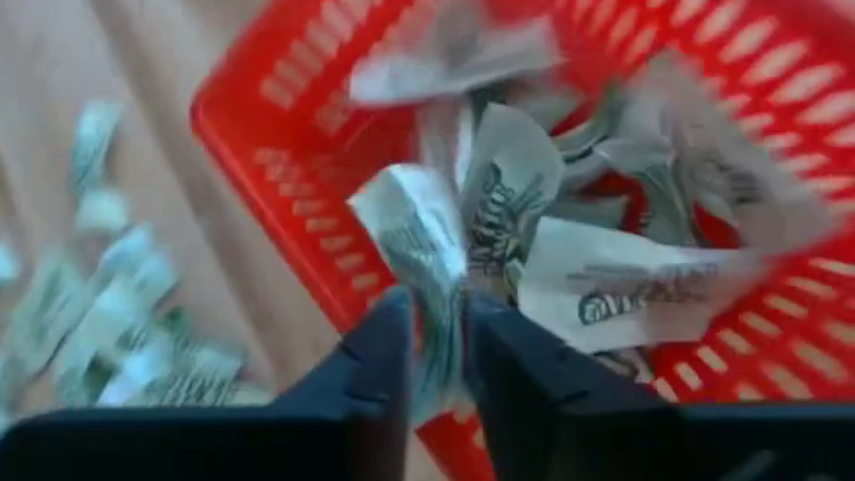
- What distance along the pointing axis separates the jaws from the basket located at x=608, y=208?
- ~4.2 cm
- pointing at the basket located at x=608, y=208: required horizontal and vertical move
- right: 5.4 cm and up: 0.9 cm
